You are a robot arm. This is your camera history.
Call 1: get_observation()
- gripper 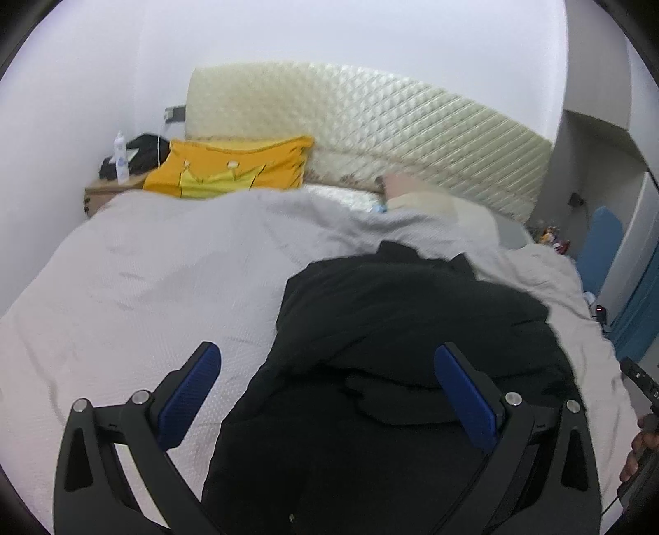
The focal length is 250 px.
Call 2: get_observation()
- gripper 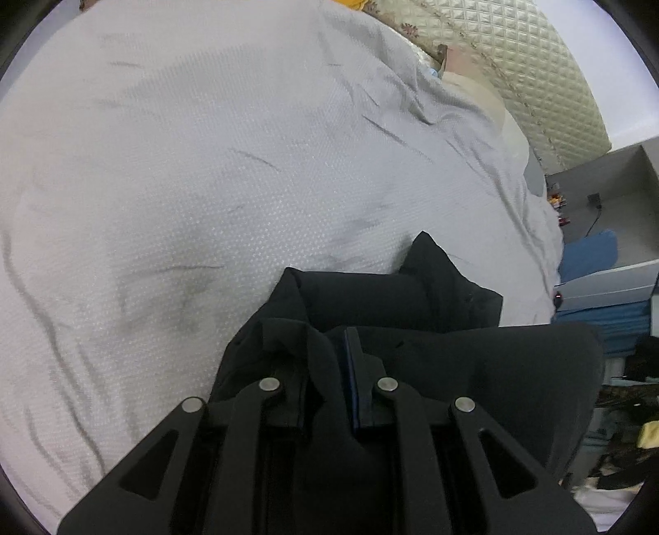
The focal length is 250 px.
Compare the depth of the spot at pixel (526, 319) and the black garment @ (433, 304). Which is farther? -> Of the spot at pixel (526, 319) and the black garment @ (433, 304), the more distant from the viewpoint is the spot at pixel (526, 319).
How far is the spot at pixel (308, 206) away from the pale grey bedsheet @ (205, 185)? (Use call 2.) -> From the spot at pixel (308, 206) to the pale grey bedsheet @ (205, 185) it is 0.109 meters.
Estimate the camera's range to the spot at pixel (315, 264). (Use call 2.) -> The z-distance from the camera to the spot at pixel (315, 264) is 0.259 meters.
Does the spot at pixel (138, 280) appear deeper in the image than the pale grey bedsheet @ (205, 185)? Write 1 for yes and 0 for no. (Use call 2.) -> 0
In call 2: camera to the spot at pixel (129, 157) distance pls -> The range from the camera to the spot at pixel (129, 157) is 0.177 meters.
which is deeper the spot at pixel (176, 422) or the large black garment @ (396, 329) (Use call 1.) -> Between the large black garment @ (396, 329) and the spot at pixel (176, 422), the one that lies farther from the camera is the large black garment @ (396, 329).
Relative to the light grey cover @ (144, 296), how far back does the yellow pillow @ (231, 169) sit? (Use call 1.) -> Relative to the camera, the yellow pillow @ (231, 169) is deeper than the light grey cover @ (144, 296) by 0.412 meters.
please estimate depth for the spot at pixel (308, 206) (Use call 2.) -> The camera sees the spot at pixel (308, 206) at a depth of 0.263 meters.
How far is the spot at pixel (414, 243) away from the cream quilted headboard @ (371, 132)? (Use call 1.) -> A straight line from the spot at pixel (414, 243) to the cream quilted headboard @ (371, 132) would be 0.549 meters long.
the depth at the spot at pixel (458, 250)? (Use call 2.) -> The spot at pixel (458, 250) has a depth from the camera of 0.382 meters.
